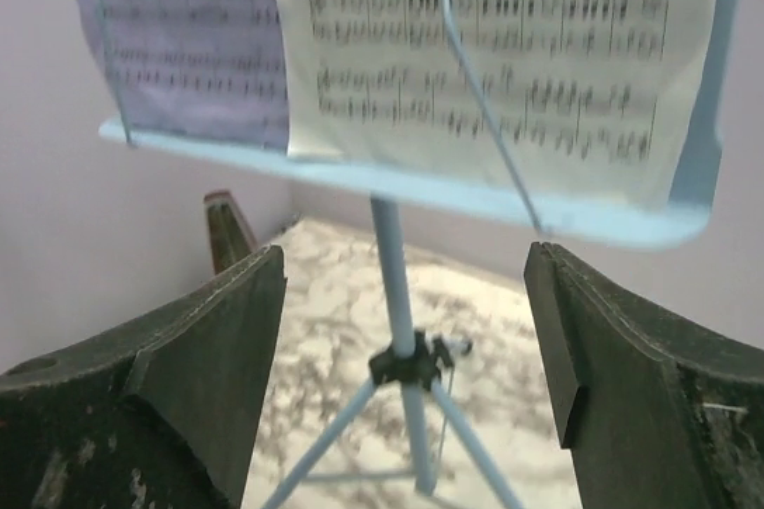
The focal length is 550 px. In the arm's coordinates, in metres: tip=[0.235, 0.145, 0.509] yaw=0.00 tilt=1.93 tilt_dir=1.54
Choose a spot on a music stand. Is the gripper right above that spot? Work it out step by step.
Music stand: pixel (413, 363)
Where the gripper would land: below the image
Gap right in the image ≈ -0.029 m
Gap up in the image ≈ 0.209 m
Image right, in the arm's axes = (cos(yaw), sin(yaw)) = (cos(0.00), sin(0.00)) = (1.000, 0.000)
Image up, in the arm's axes = (-sin(yaw), cos(yaw)) = (0.000, 1.000)
Move = gap right × image right + gap up × image up = -0.029 × (1.000, 0.000) + 0.209 × (0.000, 1.000) = (-0.029, 0.209) m
Goal = tip + move = (0.235, 0.145) + (-0.029, 0.209) = (0.206, 0.354) m
Distance to move = √((-0.029)² + 0.209²) = 0.211 m
Lined up (within 0.02 m)? 0.211 ≥ 0.02, so no
